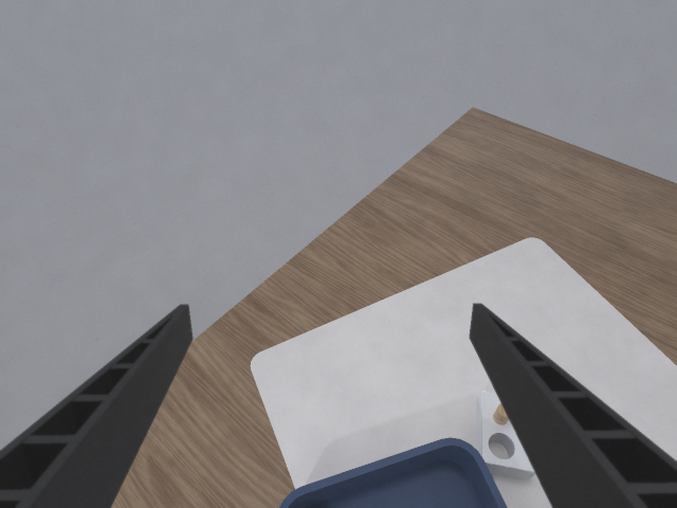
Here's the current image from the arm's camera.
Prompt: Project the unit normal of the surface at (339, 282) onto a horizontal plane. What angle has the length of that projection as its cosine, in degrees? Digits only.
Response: 90

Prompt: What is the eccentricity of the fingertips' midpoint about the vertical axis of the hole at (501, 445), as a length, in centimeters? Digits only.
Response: 16.2

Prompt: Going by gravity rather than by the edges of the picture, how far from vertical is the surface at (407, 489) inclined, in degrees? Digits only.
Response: 90

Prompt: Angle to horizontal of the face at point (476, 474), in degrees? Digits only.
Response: 89

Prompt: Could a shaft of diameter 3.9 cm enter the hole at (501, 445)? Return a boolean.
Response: False

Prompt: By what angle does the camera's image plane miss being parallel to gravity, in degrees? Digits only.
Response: 49

